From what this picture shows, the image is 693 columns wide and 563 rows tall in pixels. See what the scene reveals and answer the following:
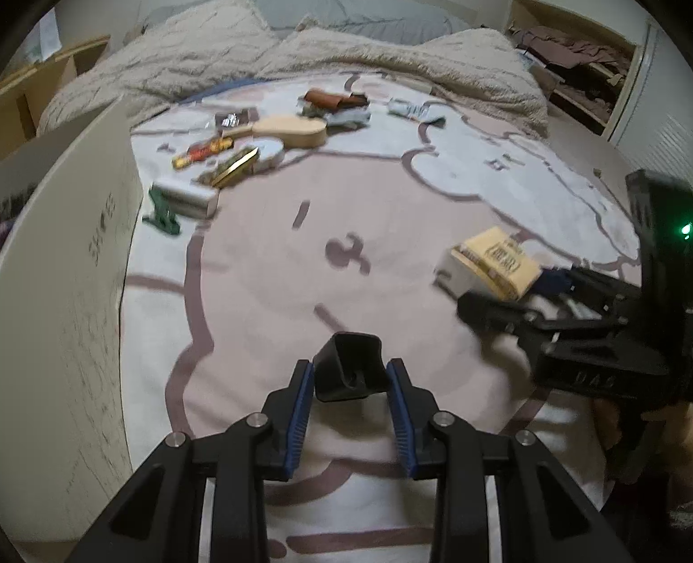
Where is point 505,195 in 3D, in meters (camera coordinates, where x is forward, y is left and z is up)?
(0.262, -0.177, 0.099)

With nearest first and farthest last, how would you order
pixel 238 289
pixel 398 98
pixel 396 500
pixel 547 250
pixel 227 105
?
pixel 396 500, pixel 238 289, pixel 547 250, pixel 227 105, pixel 398 98

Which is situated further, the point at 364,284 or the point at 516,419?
the point at 364,284

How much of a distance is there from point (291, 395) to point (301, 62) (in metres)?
0.594

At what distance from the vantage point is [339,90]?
0.400 metres

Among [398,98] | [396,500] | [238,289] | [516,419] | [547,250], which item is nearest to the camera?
[396,500]

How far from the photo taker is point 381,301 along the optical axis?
0.168m

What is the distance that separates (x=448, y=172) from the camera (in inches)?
10.82

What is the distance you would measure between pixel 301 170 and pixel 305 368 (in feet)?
0.687

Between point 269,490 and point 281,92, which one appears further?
point 281,92

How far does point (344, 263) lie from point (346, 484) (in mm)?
135

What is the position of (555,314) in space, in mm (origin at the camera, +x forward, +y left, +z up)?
(168, -162, -23)

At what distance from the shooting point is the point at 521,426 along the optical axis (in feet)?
0.383

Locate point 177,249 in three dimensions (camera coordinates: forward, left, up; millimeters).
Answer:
(182, 129, 26)

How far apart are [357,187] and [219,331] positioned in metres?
0.170

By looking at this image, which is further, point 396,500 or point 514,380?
point 514,380

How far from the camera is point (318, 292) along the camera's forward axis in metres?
0.170

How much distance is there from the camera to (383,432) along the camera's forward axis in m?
0.119

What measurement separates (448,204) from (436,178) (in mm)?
46

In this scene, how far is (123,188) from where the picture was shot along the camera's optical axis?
16.6 cm

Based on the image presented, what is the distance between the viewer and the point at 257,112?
13.61 inches

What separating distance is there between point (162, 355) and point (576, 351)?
0.695 ft

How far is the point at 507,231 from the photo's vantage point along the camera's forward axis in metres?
0.225
